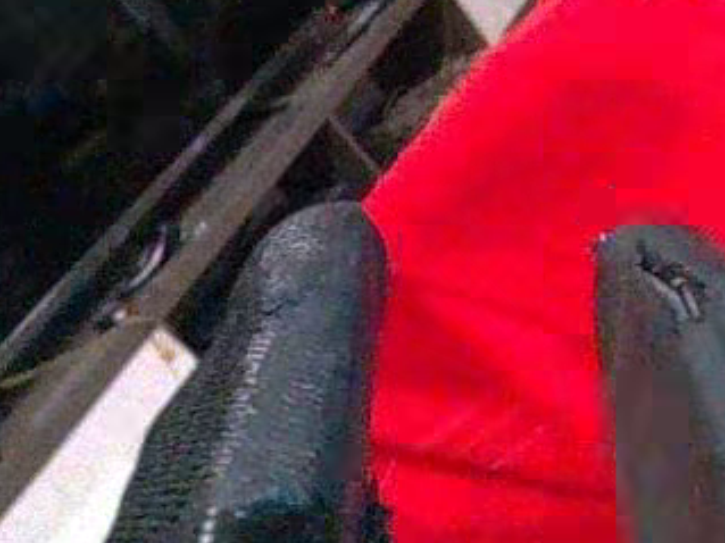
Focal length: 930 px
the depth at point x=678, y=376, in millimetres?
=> 71 millimetres
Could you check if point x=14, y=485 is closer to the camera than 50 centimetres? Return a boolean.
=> False
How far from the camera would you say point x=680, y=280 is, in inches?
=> 3.1 inches
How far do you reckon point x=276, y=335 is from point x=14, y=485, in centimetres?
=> 123.8 centimetres
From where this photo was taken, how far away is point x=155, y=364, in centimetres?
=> 133.7 centimetres
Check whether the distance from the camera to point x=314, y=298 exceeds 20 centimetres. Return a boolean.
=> False
